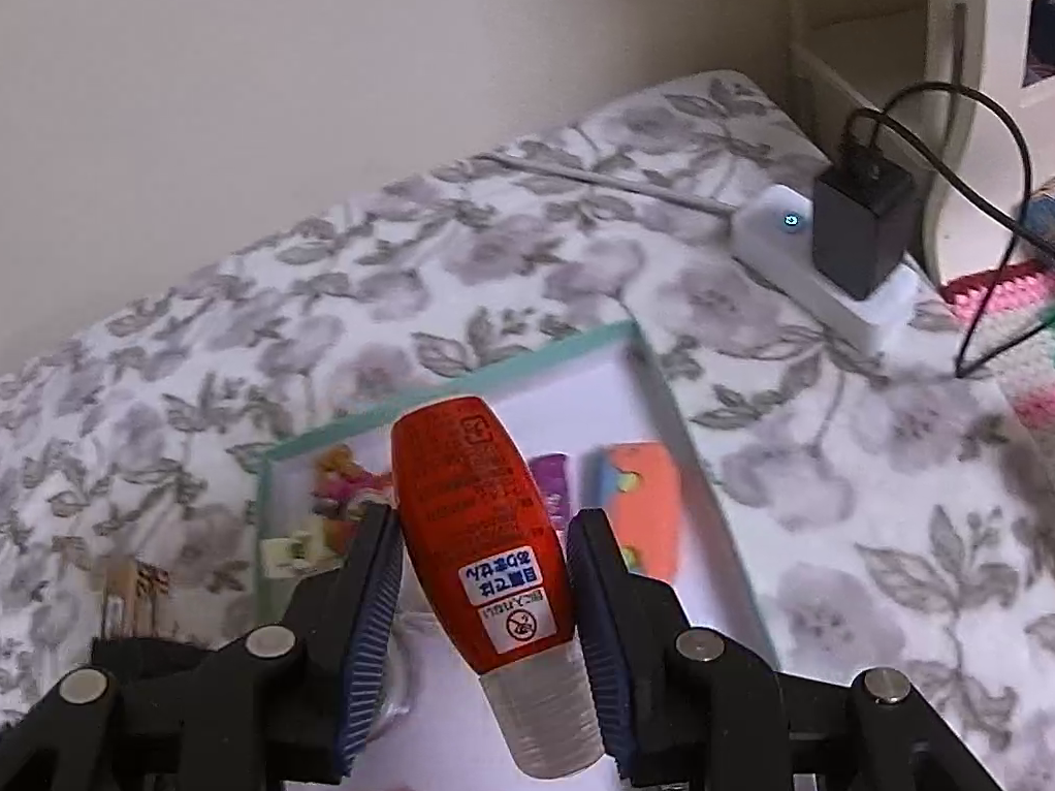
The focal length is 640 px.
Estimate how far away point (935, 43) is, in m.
0.278
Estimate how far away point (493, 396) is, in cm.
35.7
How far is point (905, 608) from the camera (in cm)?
22.0
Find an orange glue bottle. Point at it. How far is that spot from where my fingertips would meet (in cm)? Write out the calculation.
Where the fingertips would meet: pixel (482, 532), depth ~ 12.9 cm
Orange glue bottle: pixel (485, 549), depth ~ 11.0 cm
Ahead = object depth - fingertip depth = 11.0 - 12.9 = -1.9 cm
Right of the fingertips ~ 0.0 cm
Down from the fingertips ~ -0.2 cm
Straight-line distance = sqrt(ahead**2 + right**2 + down**2) = sqrt((-1.9)**2 + 0.0**2 + (-0.2)**2) = 1.9 cm
